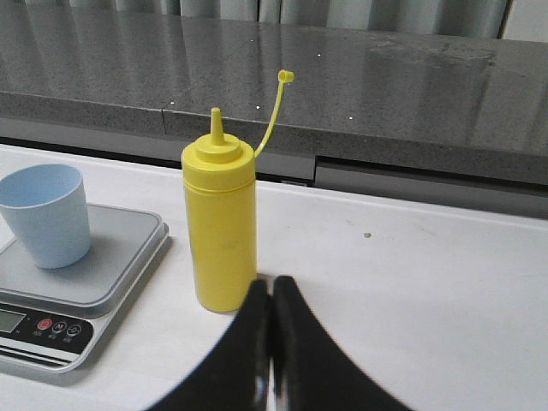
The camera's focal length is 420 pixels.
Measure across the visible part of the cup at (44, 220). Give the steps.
True span ≈ 10.1 cm
Endpoints: (37, 166), (51, 268)
Span in the image = √((51 - 37)² + (268 - 166)²) = 103 px
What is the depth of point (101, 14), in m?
1.128
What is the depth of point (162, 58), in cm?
81.7
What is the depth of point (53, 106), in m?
0.642
